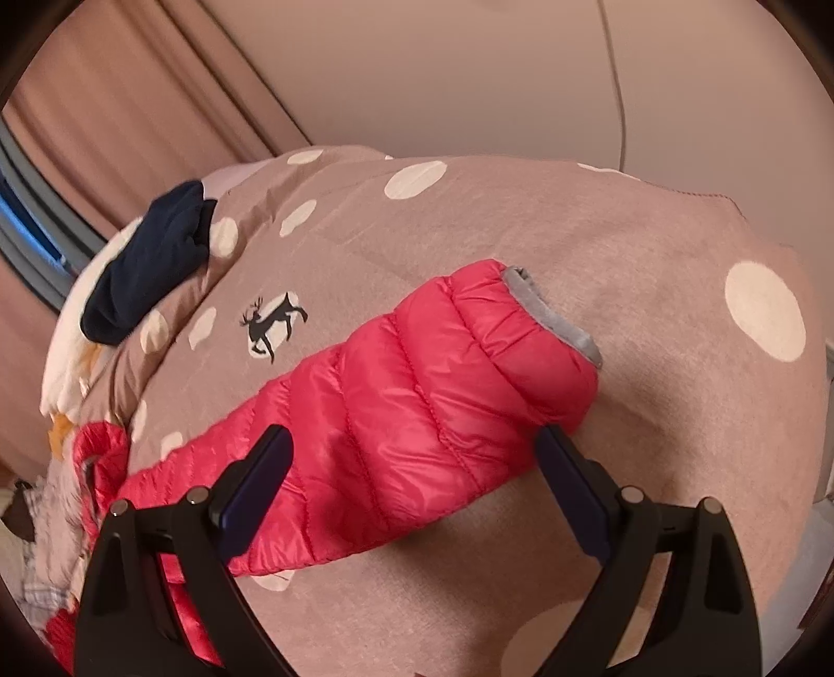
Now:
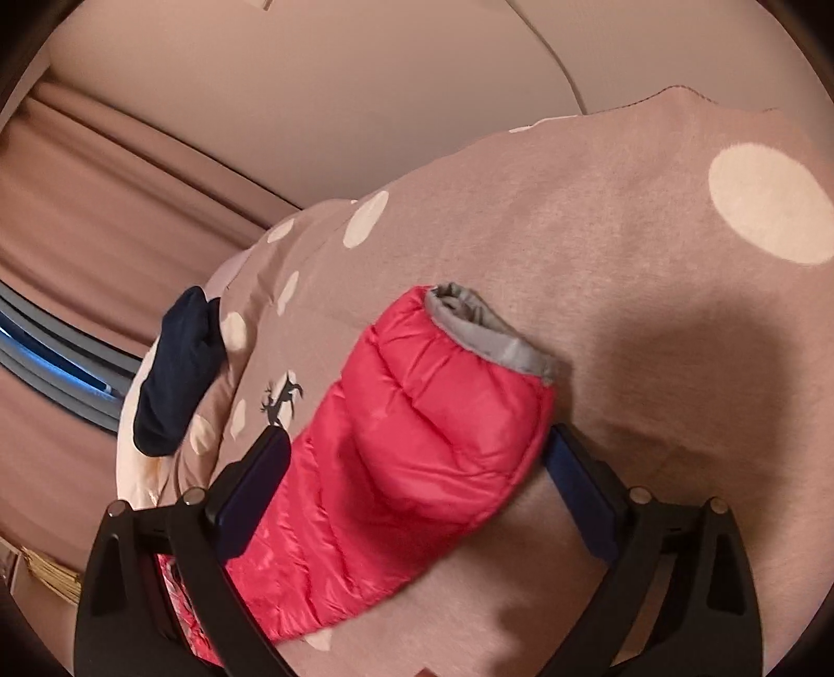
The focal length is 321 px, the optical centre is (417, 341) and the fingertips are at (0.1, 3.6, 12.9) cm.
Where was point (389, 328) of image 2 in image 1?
[470, 287]
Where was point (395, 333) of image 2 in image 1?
[476, 293]
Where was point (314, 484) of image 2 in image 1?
[338, 409]
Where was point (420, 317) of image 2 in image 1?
[502, 288]
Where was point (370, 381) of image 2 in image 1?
[440, 326]
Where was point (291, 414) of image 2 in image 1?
[285, 335]
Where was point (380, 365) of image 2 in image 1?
[455, 316]
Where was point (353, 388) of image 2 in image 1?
[412, 328]
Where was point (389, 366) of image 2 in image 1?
[465, 319]
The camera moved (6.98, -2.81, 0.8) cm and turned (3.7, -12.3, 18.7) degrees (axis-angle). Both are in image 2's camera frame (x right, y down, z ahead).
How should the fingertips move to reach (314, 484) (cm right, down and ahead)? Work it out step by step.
In image 1: (338, 409)
Lens distortion: too large to triangulate
Estimated depth ≈ 14.6 cm
Right of the camera ≈ -5.3 cm
Down from the camera ≈ 7.3 cm
From the fingertips = (right, down, depth) - fingertips = (-5.3, 7.3, 14.6) - (0.1, 3.6, 12.9) = (-5.4, 3.7, 1.7) cm
Is that point where the fingertips would close? no
